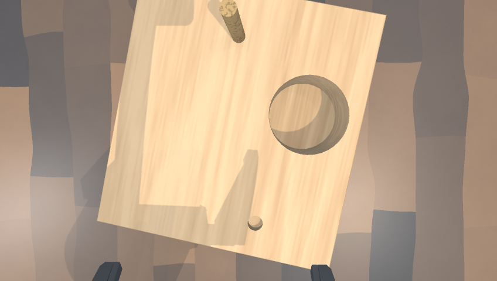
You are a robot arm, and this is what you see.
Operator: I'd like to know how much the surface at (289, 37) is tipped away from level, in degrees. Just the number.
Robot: 0
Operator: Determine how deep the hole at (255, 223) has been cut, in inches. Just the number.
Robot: 0.3
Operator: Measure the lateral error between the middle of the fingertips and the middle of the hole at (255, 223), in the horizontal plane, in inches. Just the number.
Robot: 0.8
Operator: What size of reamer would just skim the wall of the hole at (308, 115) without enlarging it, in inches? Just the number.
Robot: 2.0
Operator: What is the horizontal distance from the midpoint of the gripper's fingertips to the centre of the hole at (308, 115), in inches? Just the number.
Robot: 2.7
